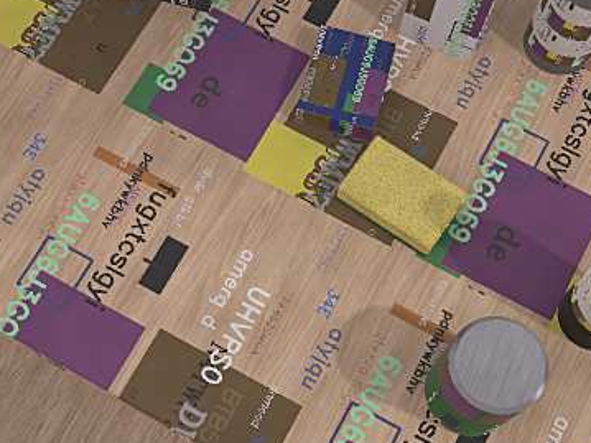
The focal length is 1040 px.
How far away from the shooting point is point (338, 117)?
926mm

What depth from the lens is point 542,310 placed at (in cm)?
90.0

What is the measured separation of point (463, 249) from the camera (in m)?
0.92

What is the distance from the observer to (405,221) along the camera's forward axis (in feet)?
2.93

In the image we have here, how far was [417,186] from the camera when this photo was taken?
2.967 feet

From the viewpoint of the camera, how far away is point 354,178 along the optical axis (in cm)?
90.4

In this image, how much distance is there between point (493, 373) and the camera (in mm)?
766

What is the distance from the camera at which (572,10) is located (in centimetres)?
89.1
